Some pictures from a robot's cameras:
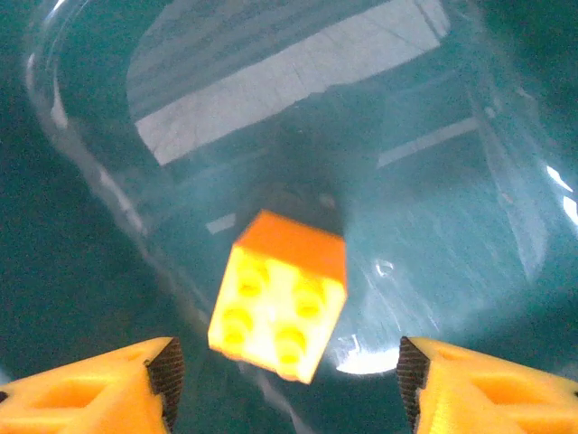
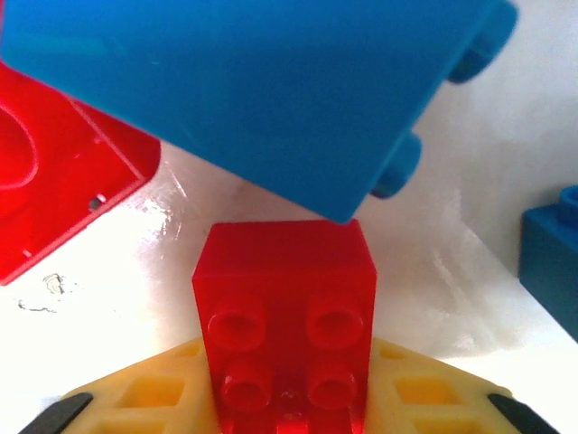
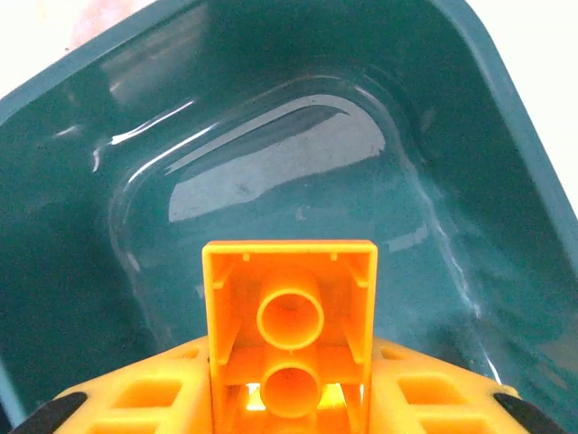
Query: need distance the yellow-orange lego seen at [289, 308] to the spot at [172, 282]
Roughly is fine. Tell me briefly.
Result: My estimate is 10 cm.
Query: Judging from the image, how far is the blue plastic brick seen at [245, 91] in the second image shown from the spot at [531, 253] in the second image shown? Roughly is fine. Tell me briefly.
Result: About 7 cm apart.
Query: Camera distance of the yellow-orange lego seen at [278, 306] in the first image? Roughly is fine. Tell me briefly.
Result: The camera is 10 cm from the yellow-orange lego seen at [278, 306] in the first image.
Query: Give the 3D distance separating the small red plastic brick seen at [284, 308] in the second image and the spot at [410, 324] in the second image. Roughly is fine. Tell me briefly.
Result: roughly 4 cm
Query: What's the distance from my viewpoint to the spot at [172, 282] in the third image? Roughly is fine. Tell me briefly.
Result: Estimated at 16 cm.
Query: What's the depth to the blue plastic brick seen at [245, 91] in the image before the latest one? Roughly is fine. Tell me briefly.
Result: Estimated at 3 cm.
